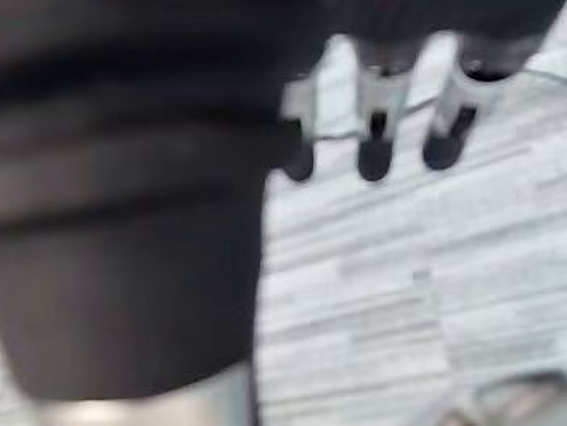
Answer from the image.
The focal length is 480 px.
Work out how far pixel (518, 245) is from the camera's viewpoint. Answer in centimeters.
60.4 centimeters
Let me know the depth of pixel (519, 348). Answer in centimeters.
55.7 centimeters
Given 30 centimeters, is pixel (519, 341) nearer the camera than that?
No
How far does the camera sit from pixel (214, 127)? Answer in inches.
2.0 inches
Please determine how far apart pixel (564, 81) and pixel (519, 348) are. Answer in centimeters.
35.7 centimeters
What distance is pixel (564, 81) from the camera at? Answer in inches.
25.9 inches
